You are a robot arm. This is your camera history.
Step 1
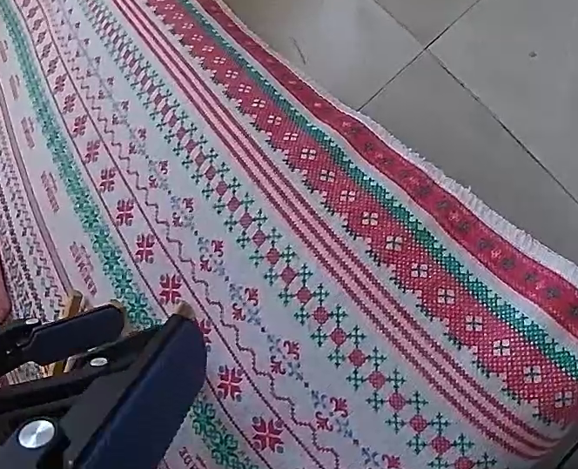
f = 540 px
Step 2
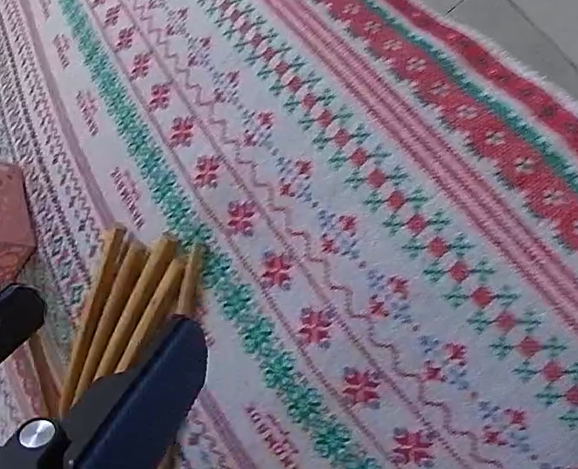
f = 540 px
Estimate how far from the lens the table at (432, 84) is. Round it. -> 0.19 m.
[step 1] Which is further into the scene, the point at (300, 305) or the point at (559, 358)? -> The point at (300, 305), I'd say.
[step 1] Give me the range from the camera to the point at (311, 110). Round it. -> The point at (311, 110) sits about 0.26 m away.
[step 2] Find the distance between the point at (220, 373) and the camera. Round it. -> Close to 0.23 m.
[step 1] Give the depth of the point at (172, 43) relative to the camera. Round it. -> That's 0.30 m.
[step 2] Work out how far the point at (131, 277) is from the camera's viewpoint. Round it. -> It's 0.26 m away.
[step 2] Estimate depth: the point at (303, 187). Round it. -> Its depth is about 0.21 m.
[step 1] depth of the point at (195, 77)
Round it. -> Close to 0.28 m.
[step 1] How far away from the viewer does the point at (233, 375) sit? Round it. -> Estimated at 0.23 m.
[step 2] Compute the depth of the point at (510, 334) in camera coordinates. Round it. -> It's roughly 0.16 m from the lens.
